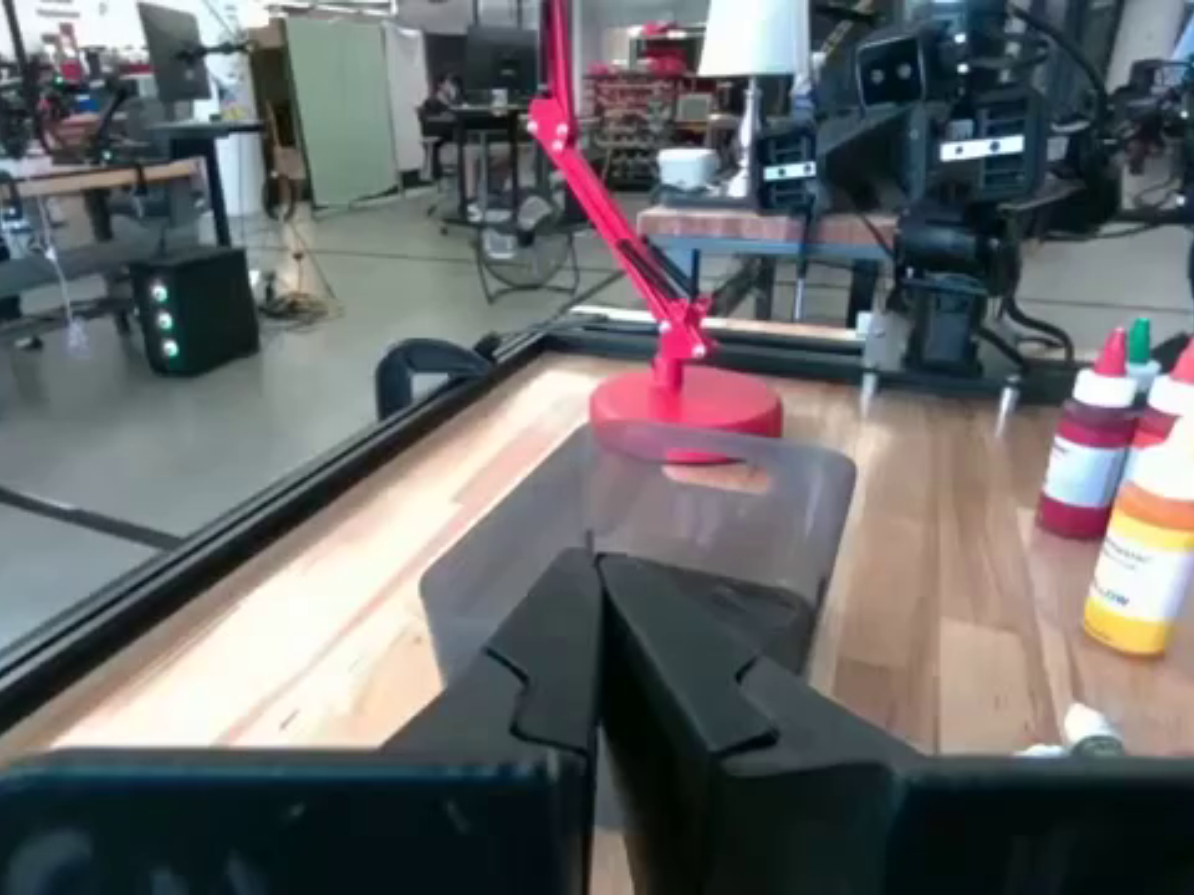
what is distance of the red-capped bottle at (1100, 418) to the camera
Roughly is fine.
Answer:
Depth: 44 centimeters.
